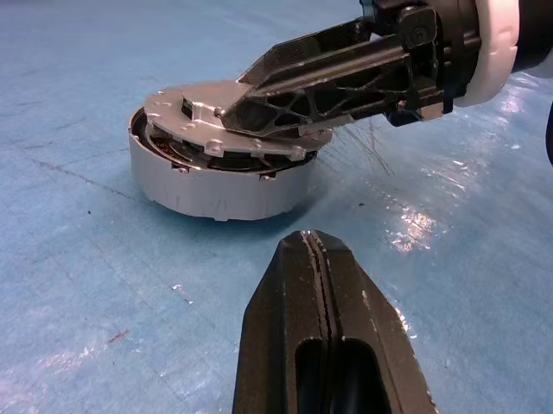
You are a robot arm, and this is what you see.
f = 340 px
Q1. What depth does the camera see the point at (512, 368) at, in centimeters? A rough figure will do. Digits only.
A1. 14

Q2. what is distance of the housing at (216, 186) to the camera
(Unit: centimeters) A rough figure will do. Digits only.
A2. 14

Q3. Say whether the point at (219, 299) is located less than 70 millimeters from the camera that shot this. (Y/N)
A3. N

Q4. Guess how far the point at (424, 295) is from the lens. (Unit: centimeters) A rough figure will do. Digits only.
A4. 16

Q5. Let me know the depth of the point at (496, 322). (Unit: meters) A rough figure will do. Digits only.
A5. 0.15

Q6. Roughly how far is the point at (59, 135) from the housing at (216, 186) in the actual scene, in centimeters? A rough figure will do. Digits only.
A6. 14

